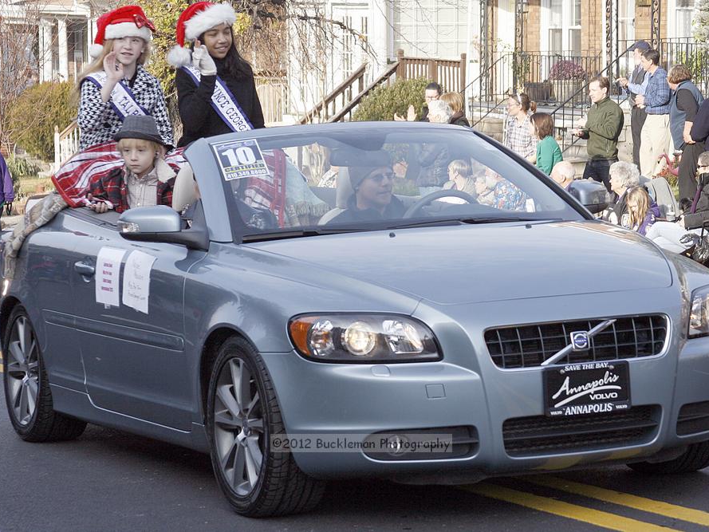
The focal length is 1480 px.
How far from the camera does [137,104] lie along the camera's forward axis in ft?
28.0

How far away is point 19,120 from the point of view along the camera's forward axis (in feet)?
124

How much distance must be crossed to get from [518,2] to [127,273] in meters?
26.7

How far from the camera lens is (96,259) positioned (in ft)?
22.3

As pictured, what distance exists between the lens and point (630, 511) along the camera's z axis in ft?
18.4

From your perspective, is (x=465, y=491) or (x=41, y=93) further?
(x=41, y=93)

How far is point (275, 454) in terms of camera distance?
5.38m

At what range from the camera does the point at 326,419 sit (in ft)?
17.1

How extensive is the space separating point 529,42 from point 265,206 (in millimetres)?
27220

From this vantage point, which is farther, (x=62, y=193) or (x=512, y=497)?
(x=62, y=193)

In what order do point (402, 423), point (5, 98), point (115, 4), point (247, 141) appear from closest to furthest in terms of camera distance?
point (402, 423) < point (247, 141) < point (115, 4) < point (5, 98)

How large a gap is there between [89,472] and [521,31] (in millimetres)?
26409

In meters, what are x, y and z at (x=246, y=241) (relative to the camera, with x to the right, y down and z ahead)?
(-0.44, -0.10, 6.06)

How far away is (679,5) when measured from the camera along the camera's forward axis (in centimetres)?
2992

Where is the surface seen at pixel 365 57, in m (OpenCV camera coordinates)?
(0.25, -4.75, 33.75)

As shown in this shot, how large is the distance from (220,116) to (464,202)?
2.70 metres

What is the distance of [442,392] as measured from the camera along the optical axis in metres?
5.10

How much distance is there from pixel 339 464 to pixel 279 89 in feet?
91.7

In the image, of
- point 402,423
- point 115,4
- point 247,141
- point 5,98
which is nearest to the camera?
point 402,423

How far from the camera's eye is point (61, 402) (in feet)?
24.0

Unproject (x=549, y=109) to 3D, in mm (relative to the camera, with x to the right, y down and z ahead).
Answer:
(3596, -2889, 27421)

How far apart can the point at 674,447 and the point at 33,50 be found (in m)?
33.9

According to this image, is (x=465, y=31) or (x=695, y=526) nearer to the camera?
(x=695, y=526)
